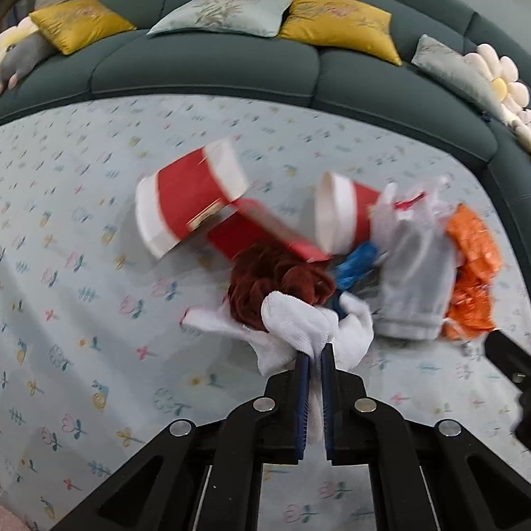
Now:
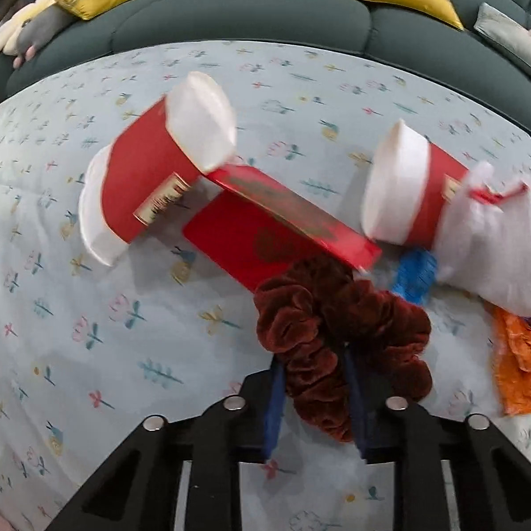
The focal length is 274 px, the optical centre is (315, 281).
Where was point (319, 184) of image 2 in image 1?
[287, 207]
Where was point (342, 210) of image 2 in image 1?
[303, 222]
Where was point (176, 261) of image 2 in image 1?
[200, 256]
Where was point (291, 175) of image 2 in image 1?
[269, 202]
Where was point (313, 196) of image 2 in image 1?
[284, 214]
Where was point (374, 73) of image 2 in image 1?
[320, 122]
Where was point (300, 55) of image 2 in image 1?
[265, 111]
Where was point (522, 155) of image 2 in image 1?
[441, 172]
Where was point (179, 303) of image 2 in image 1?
[205, 281]
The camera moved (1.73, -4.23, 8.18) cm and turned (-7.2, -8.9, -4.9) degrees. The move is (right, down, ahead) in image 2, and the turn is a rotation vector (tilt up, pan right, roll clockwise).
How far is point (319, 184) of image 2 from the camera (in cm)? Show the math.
Same point in image 1: (287, 207)
Lens distortion: small
With the camera's turn undone = (287, 207) rotated by (7.2, 8.9, 4.9) degrees = (338, 168)
Shift in x = 338 − 319 = 19 px
Pixels from centre = 338 − 315 = 23 px
Depth = (focal length × move right − pixels from centre × move ahead) / shift = (274 × 1.73 − 23 × 8.18) / 19 = (474.02 − 188.14) / 19 = 285.88 / 19 = 15.0 cm
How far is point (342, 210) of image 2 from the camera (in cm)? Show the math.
Same point in image 1: (303, 222)
Lens distortion: small
With the camera's turn undone = (303, 222) rotated by (7.2, 8.9, 4.9) degrees = (353, 185)
Shift in y = 185 − 210 = -25 px
Pixels from centre = 185 − 281 = -96 px
Depth = (focal length × move down − pixels from centre × move ahead) / shift = (274 × (-4.23) − (-96) × 8.18) / (-25) = (-1159.02 − (-785.28)) / (-25) = -373.74 / (-25) = 14.9 cm
